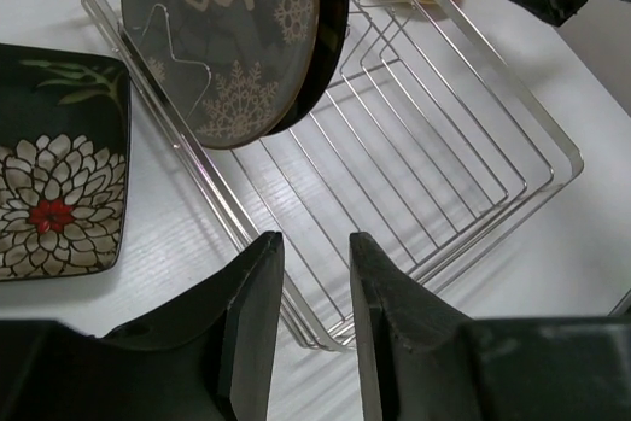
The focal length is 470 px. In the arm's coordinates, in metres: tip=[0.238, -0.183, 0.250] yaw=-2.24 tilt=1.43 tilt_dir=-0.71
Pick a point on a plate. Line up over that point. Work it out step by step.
Plate: pixel (35, 117)
Where the gripper would land: (216, 368)
Error right in the image ≈ -0.168 m
Error up in the image ≈ 0.178 m
Image right, in the arm's axes = (cos(yaw), sin(yaw)) = (cos(-2.24), sin(-2.24)) = (-0.620, -0.784)
Image up, in the arm's axes = (-sin(yaw), cos(yaw)) = (0.784, -0.620)
Move = error right · image right + error up · image up = -0.168 · (-0.620, -0.784) + 0.178 · (0.784, -0.620) = (0.244, 0.021) m
Target = tip + move = (0.238, -0.183) + (0.244, 0.021) = (0.482, -0.162) m
Length of the move = √(0.244² + 0.021²) = 0.245 m
Already lined up (within 0.02 m)? 0.245 ≥ 0.02, so no
